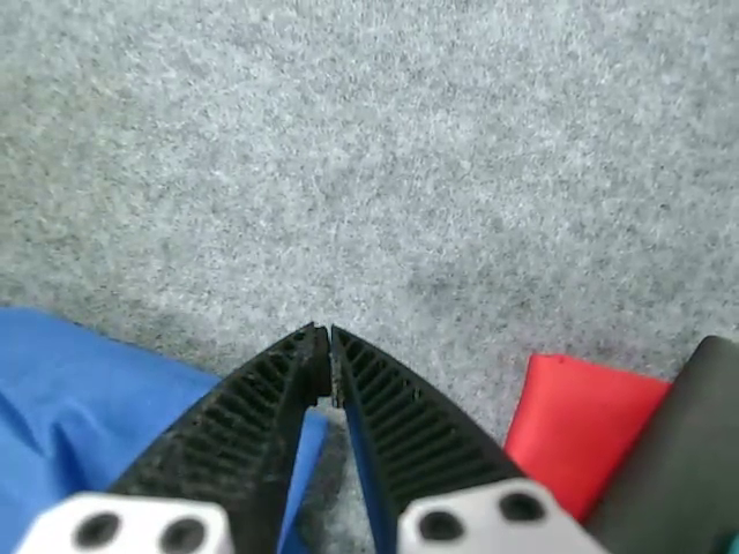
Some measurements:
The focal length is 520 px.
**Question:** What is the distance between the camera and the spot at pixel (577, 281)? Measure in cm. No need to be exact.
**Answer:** 16

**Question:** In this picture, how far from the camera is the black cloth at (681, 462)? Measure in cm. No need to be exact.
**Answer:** 13

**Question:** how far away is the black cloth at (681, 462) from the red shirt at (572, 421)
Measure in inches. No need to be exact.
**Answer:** 1

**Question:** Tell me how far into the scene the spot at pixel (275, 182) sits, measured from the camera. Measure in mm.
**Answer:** 158

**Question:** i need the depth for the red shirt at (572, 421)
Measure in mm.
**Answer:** 150

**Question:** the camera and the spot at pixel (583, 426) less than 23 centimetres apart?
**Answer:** Yes.

